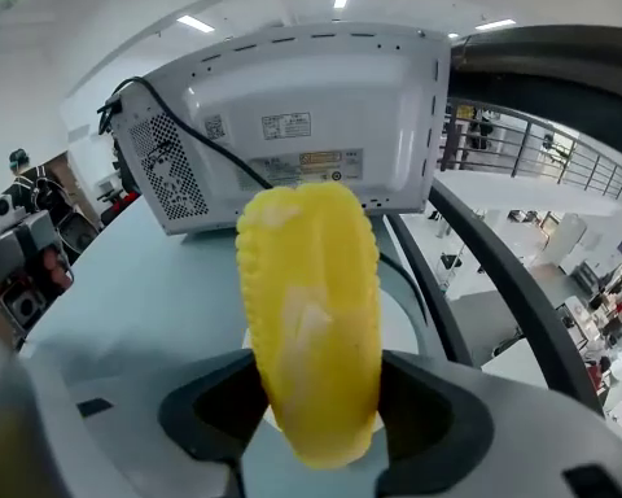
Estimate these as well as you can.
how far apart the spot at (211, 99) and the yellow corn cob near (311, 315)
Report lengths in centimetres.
~22.3 centimetres

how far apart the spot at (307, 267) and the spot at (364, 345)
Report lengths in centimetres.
~3.5 centimetres

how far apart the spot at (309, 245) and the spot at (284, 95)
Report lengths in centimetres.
~17.4 centimetres

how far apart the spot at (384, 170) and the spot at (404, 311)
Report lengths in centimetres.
~15.6 centimetres

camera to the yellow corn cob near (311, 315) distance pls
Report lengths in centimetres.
~6.3 centimetres

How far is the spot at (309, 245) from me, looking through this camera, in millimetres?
~64 millimetres

